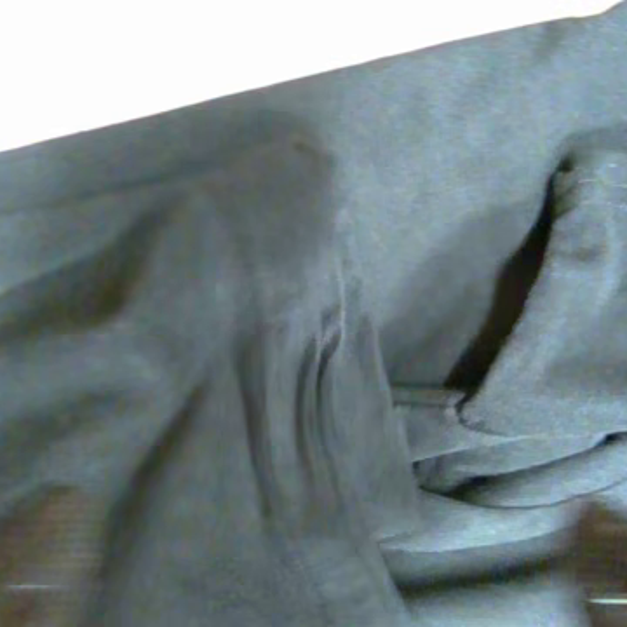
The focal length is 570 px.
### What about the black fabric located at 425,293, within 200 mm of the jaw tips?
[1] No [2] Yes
2

